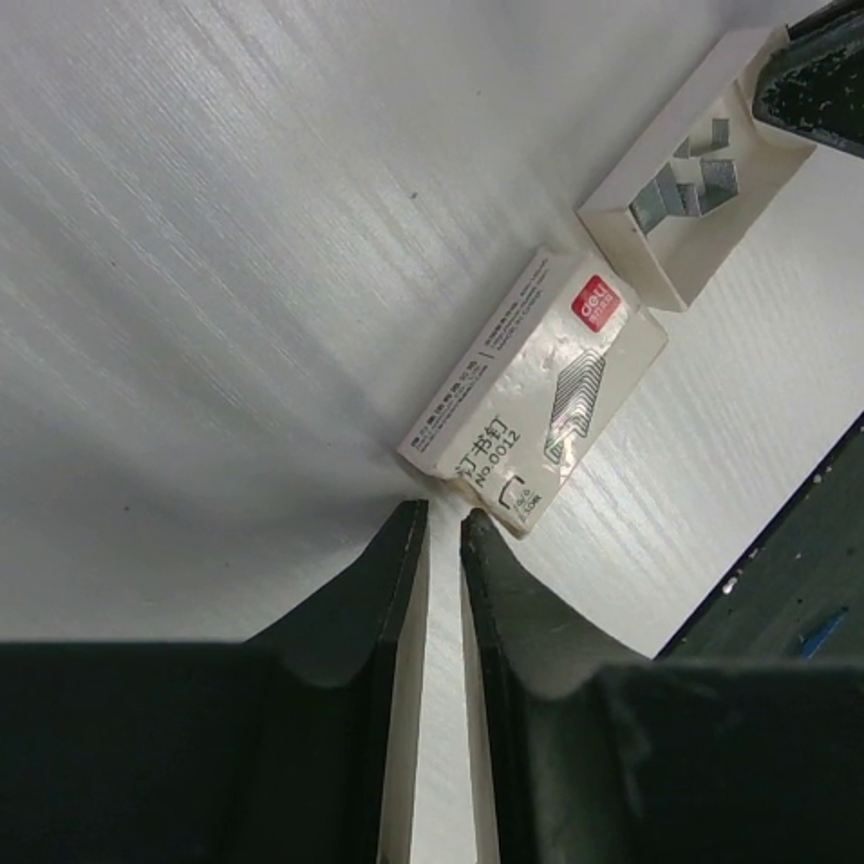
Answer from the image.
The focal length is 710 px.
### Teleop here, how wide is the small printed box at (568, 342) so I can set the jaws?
Around 0.031 meters, I'd say.

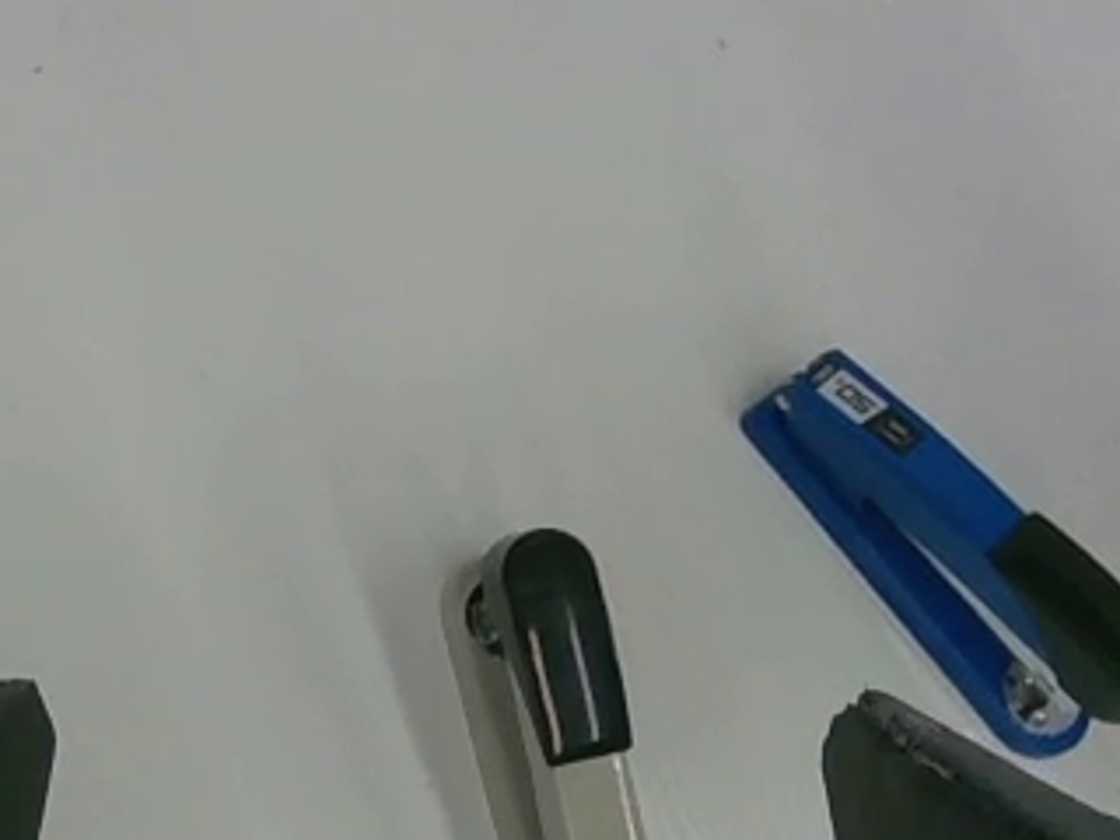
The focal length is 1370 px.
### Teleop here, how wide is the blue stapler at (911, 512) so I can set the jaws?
Around 0.054 meters, I'd say.

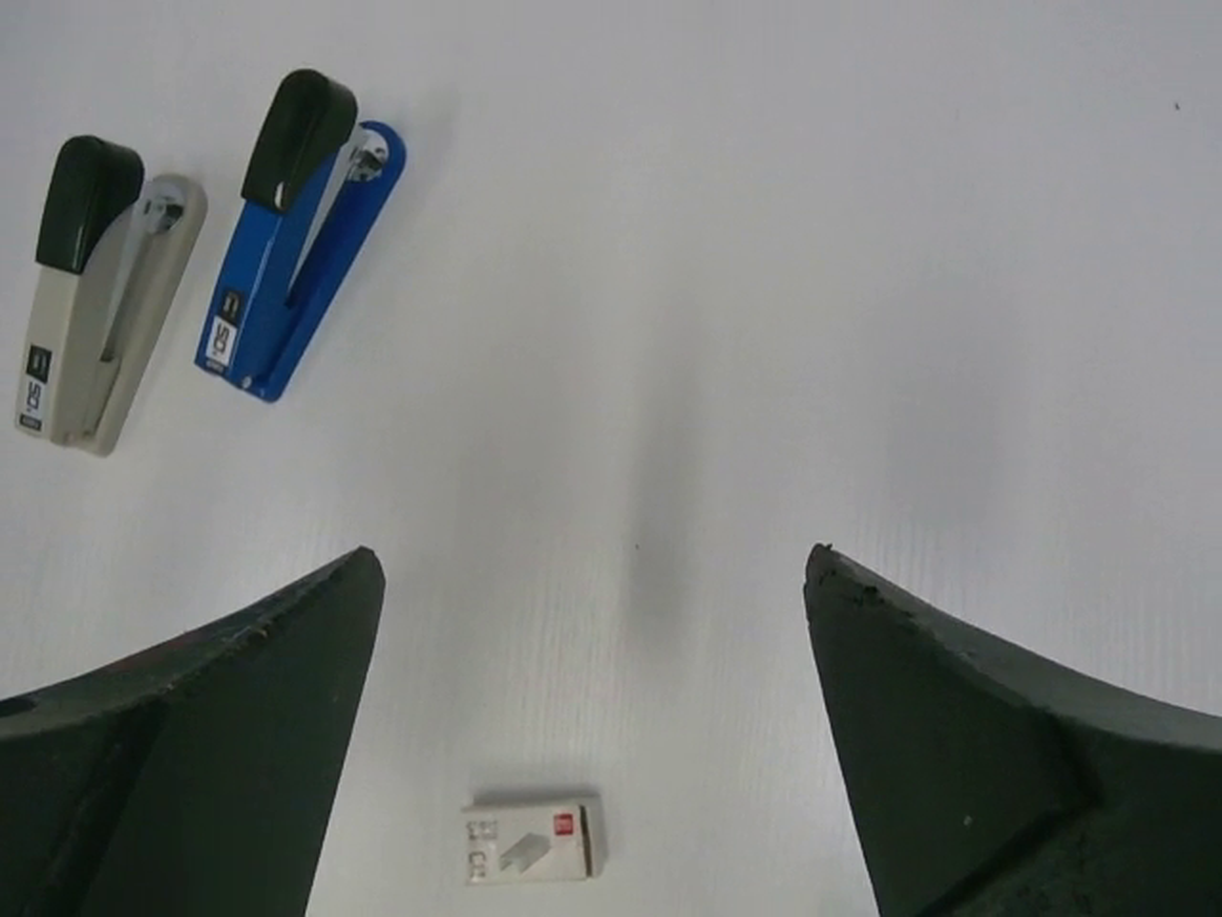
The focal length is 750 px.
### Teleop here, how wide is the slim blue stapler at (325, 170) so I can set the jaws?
Around 0.054 meters, I'd say.

